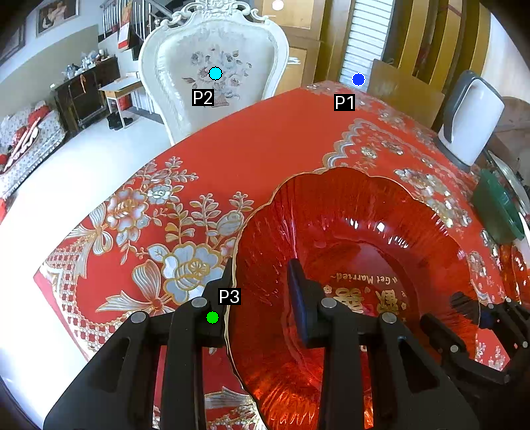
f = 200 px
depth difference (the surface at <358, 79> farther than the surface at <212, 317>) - 70.9 cm.
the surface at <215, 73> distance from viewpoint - 51.4 cm.
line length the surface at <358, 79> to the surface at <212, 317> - 114.9 cm.
